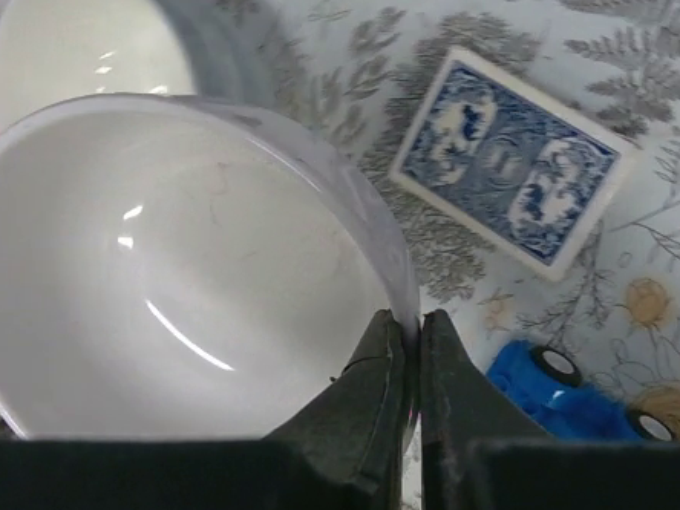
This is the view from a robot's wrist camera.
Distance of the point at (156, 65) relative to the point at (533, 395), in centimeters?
20.8 cm
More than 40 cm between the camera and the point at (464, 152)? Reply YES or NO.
NO
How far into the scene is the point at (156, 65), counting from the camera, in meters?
0.282 m
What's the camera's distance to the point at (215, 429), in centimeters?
19.0 cm
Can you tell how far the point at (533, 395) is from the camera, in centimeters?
27.0 cm
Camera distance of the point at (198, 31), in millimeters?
266 mm
